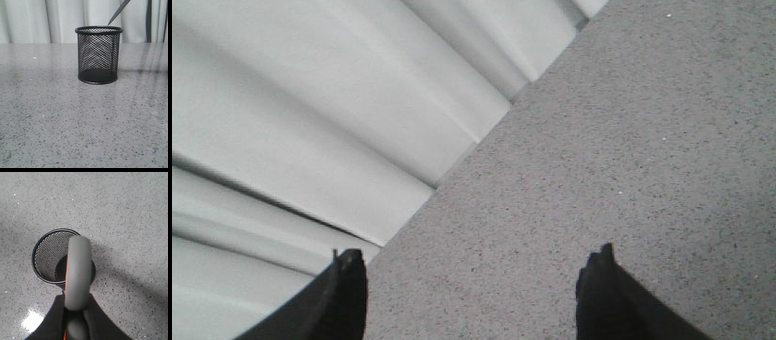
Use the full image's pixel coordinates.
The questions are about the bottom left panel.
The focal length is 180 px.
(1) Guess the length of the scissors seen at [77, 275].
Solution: 3.7 cm
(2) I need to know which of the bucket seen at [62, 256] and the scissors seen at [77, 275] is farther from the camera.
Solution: the bucket
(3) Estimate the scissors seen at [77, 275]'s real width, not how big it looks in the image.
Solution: 1.2 cm
